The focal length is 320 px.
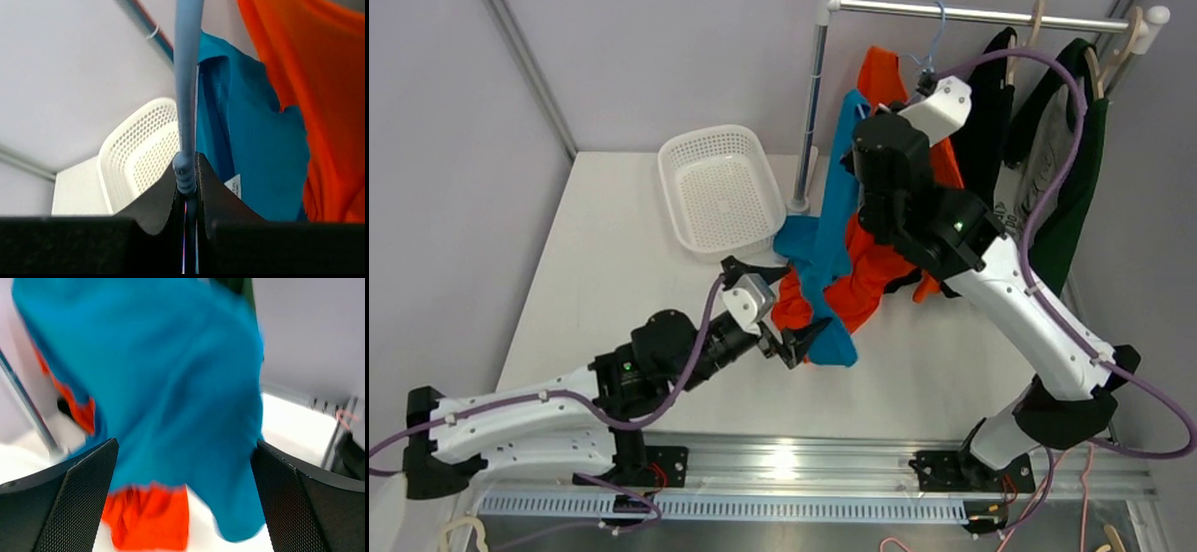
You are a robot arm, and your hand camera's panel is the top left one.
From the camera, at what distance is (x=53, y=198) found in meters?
0.94

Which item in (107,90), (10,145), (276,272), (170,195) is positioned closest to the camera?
(276,272)

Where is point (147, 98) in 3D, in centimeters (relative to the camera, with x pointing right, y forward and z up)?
(-8.1, 74.5, 9.1)

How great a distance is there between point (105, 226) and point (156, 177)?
0.72m

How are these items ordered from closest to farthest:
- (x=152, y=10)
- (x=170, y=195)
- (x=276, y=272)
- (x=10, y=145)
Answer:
(x=276, y=272) < (x=170, y=195) < (x=152, y=10) < (x=10, y=145)

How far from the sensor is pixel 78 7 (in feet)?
1.78

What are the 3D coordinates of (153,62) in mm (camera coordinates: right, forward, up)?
(-59, 660, 154)

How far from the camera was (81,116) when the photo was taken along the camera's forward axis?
0.78 meters

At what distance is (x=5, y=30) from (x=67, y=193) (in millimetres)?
474

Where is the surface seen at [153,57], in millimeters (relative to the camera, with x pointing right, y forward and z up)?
(-58, 649, 161)

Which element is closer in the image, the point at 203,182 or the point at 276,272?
the point at 276,272

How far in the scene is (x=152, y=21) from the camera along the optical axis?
1.121 feet

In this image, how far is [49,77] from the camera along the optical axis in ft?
2.18

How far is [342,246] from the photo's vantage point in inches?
1.30

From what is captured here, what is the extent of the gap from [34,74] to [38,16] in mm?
144

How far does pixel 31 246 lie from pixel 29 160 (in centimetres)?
96.4

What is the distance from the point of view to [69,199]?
883 millimetres

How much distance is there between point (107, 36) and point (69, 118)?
261mm

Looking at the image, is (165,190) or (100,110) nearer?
(165,190)

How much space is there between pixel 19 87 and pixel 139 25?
457 mm

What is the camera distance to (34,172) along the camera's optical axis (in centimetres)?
92.1

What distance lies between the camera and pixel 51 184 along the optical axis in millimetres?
974

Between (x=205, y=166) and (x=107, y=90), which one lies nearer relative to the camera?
(x=205, y=166)
